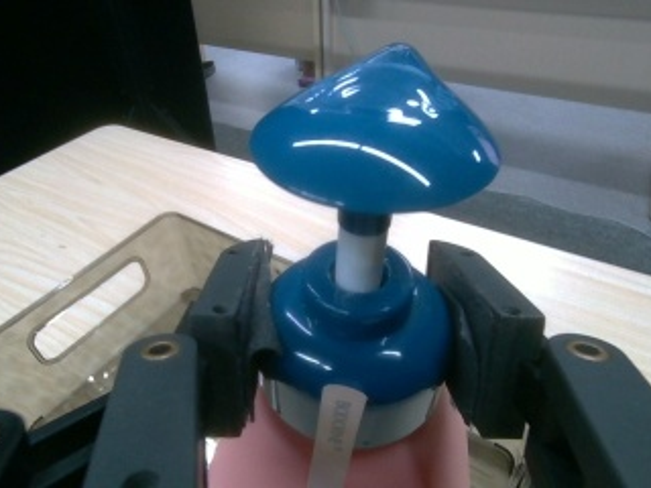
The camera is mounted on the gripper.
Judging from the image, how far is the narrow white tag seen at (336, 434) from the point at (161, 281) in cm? 28.5
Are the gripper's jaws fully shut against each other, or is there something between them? Open around an object
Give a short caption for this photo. Robot gripper holding a blue-topped pump bottle
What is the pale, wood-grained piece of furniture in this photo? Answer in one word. Table
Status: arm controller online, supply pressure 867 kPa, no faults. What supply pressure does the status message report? The reported supply pressure is 867 kPa.
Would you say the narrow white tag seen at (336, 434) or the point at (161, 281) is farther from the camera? point at (161, 281)
